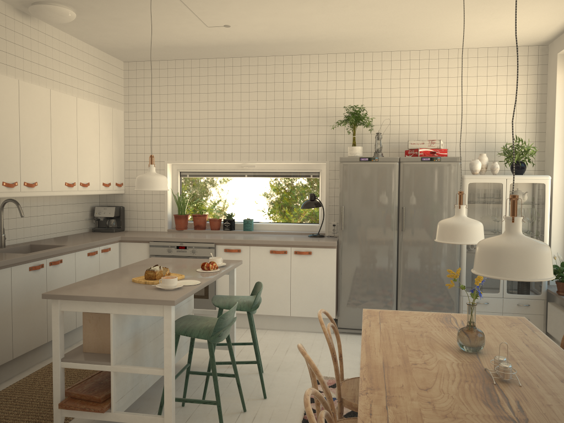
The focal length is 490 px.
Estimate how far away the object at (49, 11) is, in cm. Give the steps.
Edges: (28, 10), (76, 16)
Actual span ≈ 38.9 cm
Span in pixels = √((76 − 28)² + (16 − 10)²) = 48 px
Distance from the camera = focal length × actual span ÷ span in pixels = 490 × 38.9 ÷ 48 = 397.1 cm
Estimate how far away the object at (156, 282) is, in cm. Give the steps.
Edges: (132, 281), (184, 276)
Actual span ≈ 33.9 cm
Span in pixels = √((184 − 132)² + (281 − 276)²) = 52 px
Distance from the camera = focal length × actual span ÷ span in pixels = 490 × 33.9 ÷ 52 = 319.4 cm
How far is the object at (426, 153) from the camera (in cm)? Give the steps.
Edges: (404, 152), (447, 152)
Actual span ≈ 42.6 cm
Span in pixels = 447 − 404 = 43 px
Distance from the camera = focal length × actual span ÷ span in pixels = 490 × 42.6 ÷ 43 = 485.4 cm
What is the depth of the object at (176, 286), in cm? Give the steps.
Edges: (156, 287), (183, 284)
Actual span ≈ 15.8 cm
Span in pixels = √((183 − 156)² + (287 − 284)²) = 27 px
Distance from the camera = focal length × actual span ÷ span in pixels = 490 × 15.8 ÷ 27 = 286.7 cm
